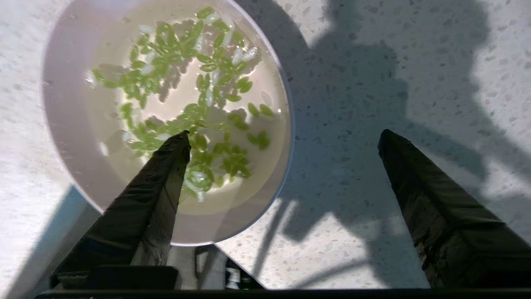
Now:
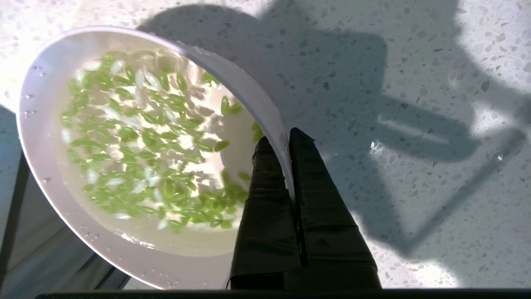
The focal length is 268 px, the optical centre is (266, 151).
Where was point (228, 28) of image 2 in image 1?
[354, 139]
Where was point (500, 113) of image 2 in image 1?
out of view
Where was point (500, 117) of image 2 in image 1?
out of view
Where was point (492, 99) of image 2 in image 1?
out of view
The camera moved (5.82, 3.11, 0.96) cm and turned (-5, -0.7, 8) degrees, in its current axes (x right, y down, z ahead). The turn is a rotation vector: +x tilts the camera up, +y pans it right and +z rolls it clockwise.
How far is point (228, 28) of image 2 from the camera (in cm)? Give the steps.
Same point in image 1: (354, 139)
Lens distortion: small
With the camera's turn undone = (354, 139) rotated by (5, 0.7, -8) degrees = (354, 103)
Disparity in x = 354 - 228 = 126 px
Pixels from centre = 354 - 266 = 88 px
Depth = (focal length · move right - pixels from centre · move ahead) / disparity = (268 · 5.82 - 88 · 0.96) / 126 = (1559.76 - 84.48) / 126 = 1475.28 / 126 = 11.7 cm
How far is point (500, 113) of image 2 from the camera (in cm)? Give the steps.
Same point in image 1: out of view, so can't triangulate
Depth by eye ≈ 11.3 cm
